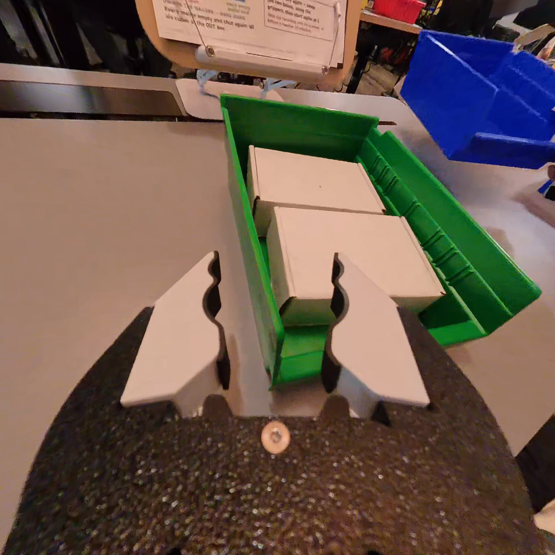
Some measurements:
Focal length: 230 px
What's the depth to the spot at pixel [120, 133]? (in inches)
roughly 13.5in
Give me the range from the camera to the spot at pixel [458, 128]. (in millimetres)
roughly 377mm
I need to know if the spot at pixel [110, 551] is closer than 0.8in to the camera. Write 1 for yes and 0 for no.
0
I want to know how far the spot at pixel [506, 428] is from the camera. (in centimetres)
roughly 21.8cm
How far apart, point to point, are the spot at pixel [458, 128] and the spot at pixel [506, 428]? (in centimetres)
roughly 42.2cm
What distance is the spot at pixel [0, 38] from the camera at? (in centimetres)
roughly 104.4cm
